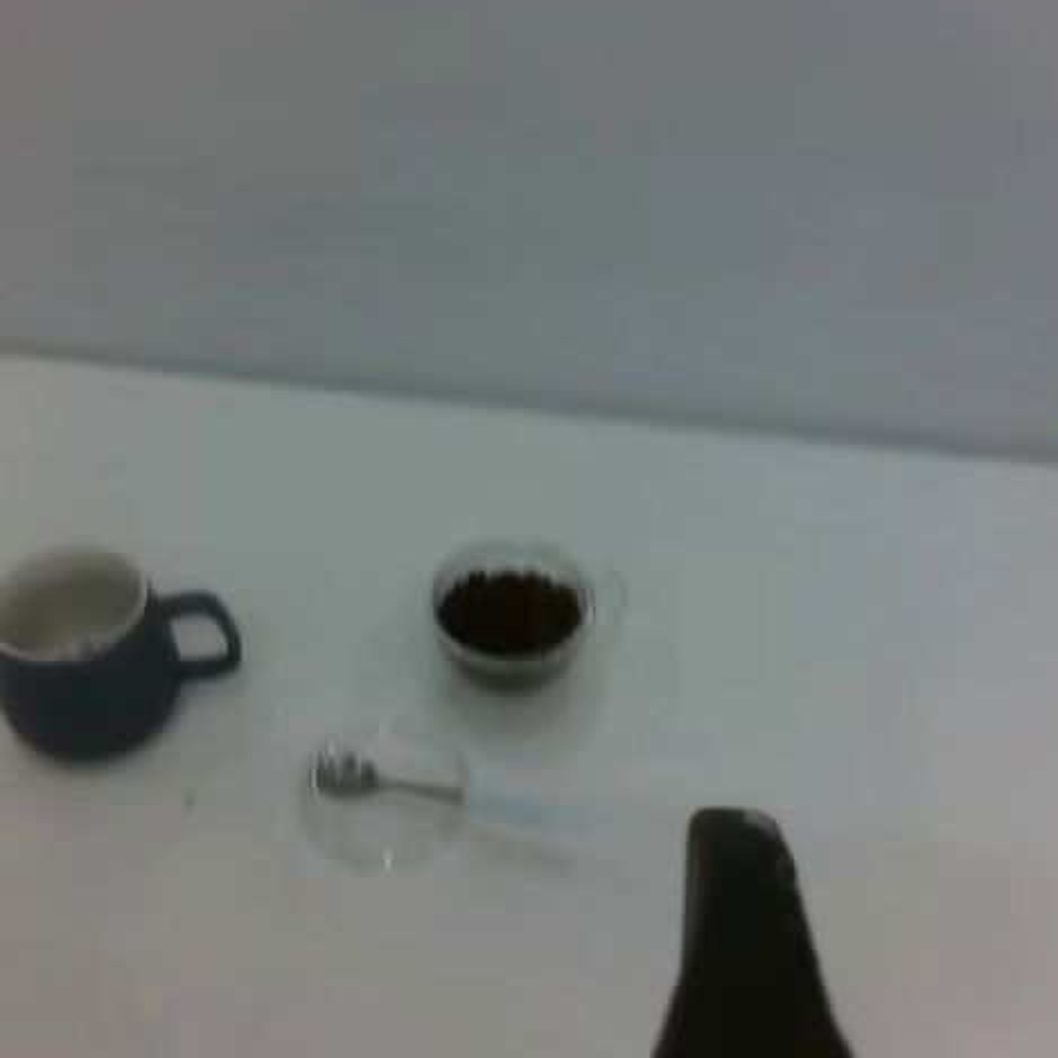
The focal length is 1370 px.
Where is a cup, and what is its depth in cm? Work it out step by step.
Position in the image: (86, 664)
Opposite edges: (31, 558), (161, 722)
Size in the image = sqrt((161 - 31)^2 + (722 - 558)^2) = 209 px
Real size: about 10.7 cm
Depth = focal length * real size / size in the image = 1370 * 10.7 / 209 = 70.1 cm
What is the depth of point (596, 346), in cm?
87.8
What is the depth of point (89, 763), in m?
0.711
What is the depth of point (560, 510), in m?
0.844
